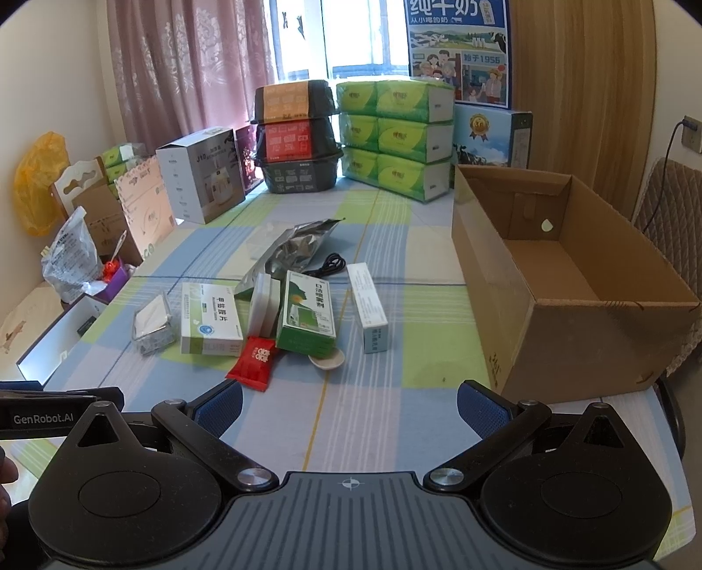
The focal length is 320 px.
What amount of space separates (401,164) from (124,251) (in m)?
1.120

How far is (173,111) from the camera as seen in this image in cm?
141.4

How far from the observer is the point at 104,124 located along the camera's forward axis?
1434mm

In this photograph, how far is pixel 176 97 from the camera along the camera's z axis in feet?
4.315

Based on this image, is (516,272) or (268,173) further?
(268,173)

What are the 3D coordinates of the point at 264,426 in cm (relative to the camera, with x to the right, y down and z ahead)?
(-8.0, 11.6, 28.8)

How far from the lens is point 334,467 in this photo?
0.254m

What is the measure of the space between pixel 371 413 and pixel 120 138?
225.9 cm

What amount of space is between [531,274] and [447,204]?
0.266 m

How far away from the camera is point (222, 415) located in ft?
0.337

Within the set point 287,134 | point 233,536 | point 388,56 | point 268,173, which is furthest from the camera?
point 388,56

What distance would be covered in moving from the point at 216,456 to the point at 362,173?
75.7 cm

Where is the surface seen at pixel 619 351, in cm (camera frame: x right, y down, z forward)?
(24.1, 4.3, 21.9)

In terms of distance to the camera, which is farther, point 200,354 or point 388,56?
point 388,56

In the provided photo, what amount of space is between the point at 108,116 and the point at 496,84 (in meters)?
2.245

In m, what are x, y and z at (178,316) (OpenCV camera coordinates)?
(-0.245, 0.018, 0.426)

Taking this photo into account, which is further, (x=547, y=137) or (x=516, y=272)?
(x=547, y=137)

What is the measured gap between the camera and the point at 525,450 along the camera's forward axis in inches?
2.69

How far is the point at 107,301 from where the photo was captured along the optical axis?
35.54 inches

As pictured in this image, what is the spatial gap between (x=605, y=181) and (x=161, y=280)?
112.7cm

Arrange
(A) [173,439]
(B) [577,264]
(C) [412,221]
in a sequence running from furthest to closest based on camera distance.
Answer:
(C) [412,221] → (B) [577,264] → (A) [173,439]

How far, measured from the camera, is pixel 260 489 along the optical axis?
5.4 centimetres

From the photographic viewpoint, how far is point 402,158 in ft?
2.038
